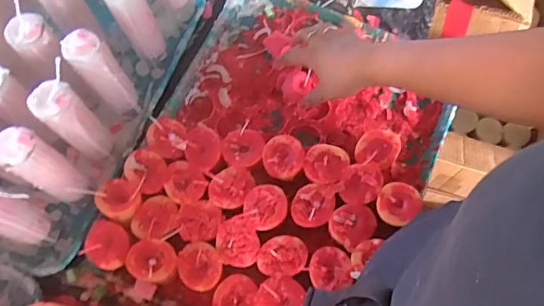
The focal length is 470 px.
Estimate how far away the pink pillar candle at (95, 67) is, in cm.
54.1
